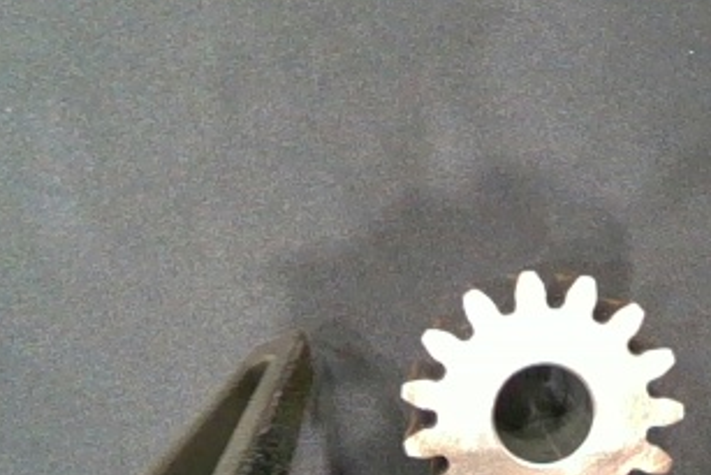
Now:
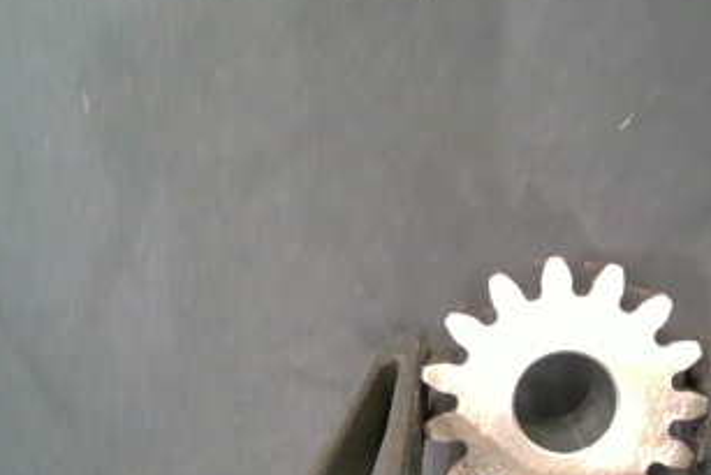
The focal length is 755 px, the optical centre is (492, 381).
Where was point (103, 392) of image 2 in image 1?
[41, 343]
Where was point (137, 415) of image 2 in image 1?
[84, 373]
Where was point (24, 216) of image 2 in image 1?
out of view
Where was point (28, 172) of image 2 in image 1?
out of view
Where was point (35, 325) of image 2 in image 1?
out of view
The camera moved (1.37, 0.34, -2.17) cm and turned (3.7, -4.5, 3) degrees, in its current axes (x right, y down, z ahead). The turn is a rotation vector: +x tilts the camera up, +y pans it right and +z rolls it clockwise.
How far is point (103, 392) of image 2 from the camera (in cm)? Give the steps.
In image 1: (41, 343)
Lens distortion: small
With the camera's turn undone = (41, 343) rotated by (-3.7, 4.5, -3) degrees = (118, 414)
Disparity in y = 414 - 392 = 22 px
Pixels from centre = 414 - 381 = 33 px
Depth = (focal length · move down - pixels from centre · move ahead) / disparity = (755 · 0.34 - 33 · (-2.17)) / 22 = (256.7 - (-71.61)) / 22 = 328.31 / 22 = 14.9 cm
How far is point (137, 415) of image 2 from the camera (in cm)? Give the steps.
In image 1: (84, 373)
Lens distortion: small
With the camera's turn undone = (84, 373) rotated by (-3.7, 4.5, -3) degrees = (158, 440)
Disparity in y = 440 - 415 = 25 px
Pixels from centre = 440 - 381 = 59 px
Depth = (focal length · move down - pixels from centre · move ahead) / disparity = (755 · 0.34 - 59 · (-2.17)) / 25 = (256.7 - (-128.03)) / 25 = 384.73 / 25 = 15.4 cm
